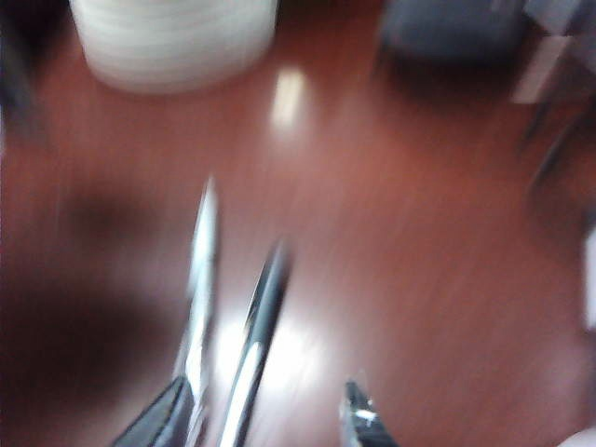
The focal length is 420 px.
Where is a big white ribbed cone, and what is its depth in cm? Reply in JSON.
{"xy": [172, 38], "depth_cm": 31.1}
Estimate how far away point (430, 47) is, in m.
0.273
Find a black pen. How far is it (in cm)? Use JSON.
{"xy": [265, 308], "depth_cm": 22.5}
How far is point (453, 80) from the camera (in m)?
0.316
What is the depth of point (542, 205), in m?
0.251
